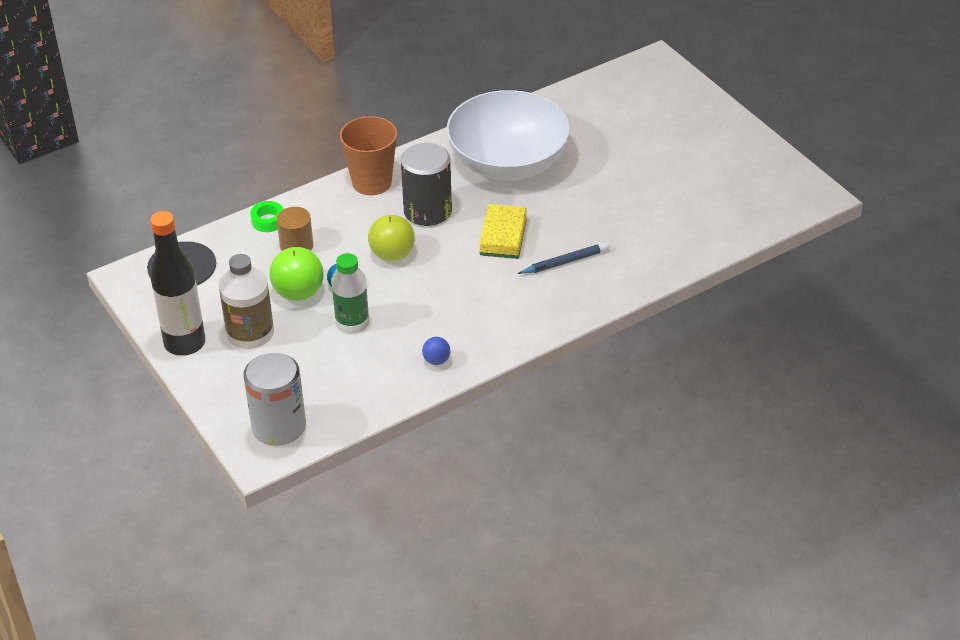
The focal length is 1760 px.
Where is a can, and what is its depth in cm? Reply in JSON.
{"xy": [426, 184], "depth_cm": 261.6}
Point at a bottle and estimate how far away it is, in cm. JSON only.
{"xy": [246, 304], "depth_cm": 243.7}
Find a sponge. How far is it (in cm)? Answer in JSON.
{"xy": [503, 231], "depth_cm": 263.0}
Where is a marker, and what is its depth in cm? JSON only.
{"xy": [566, 258], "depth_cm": 260.6}
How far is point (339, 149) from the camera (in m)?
3.92
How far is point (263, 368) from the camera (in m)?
2.32
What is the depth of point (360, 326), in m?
2.51
